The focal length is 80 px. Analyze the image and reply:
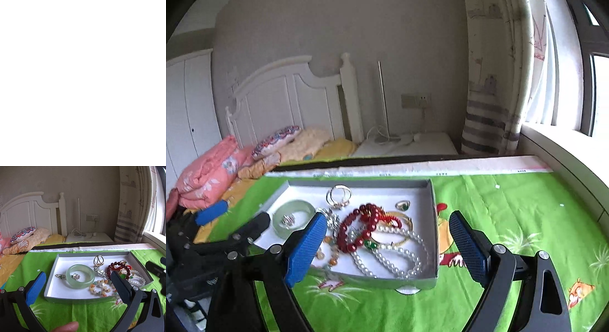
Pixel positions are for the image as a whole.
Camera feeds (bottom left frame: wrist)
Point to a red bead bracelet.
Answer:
(117, 267)

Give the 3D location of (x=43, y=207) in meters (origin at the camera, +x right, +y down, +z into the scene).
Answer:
(-0.502, -0.542, 0.834)

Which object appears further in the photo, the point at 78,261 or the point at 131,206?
the point at 131,206

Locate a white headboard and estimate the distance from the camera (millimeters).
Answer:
(27, 214), 841 millimeters

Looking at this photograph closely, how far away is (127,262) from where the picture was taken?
0.272 metres

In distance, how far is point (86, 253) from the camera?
284mm

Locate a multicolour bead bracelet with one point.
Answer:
[101, 288]

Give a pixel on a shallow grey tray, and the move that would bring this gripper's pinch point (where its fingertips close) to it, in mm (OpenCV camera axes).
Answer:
(52, 276), offset (-76, 38, 66)

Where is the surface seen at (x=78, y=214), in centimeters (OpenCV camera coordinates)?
(-6.1, -44.3, 95.4)

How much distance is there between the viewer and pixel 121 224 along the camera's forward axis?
2.432 feet

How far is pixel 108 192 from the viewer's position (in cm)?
80.9

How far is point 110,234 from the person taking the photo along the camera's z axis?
3.598ft

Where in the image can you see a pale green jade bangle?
[80, 276]

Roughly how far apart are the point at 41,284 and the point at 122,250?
0.375 m

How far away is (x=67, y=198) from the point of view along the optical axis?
0.838 meters

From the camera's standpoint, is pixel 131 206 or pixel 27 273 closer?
pixel 27 273

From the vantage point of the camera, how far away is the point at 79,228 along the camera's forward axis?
97.0 cm

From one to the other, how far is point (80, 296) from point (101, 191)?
3.617ft

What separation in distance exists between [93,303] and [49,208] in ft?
3.460

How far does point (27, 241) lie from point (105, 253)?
0.726 metres

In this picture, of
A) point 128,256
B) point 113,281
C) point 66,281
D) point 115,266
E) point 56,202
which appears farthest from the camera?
point 56,202

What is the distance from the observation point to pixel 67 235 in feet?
3.384

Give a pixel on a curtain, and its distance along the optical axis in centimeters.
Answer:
(132,204), 58.9 centimeters
